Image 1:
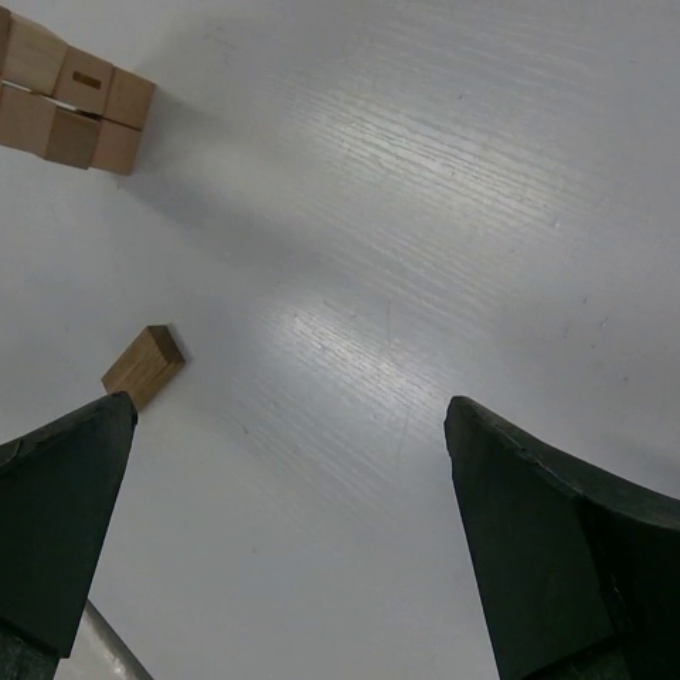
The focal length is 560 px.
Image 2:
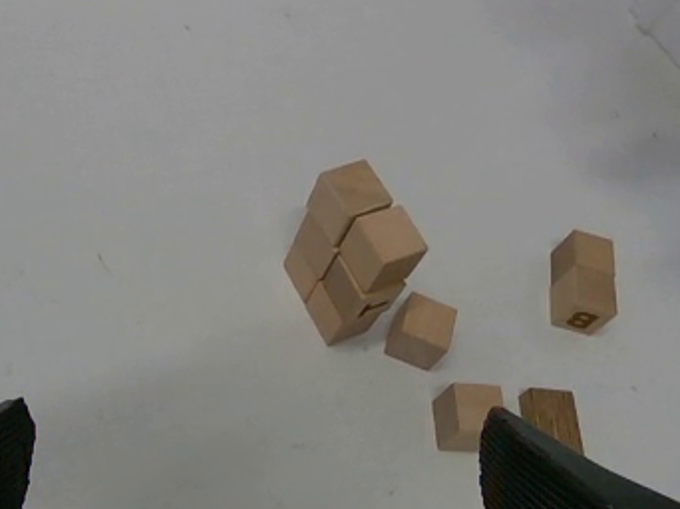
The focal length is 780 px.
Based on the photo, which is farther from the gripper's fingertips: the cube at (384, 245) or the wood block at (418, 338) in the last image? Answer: wood block
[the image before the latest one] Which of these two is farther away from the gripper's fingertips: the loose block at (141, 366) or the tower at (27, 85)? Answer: tower
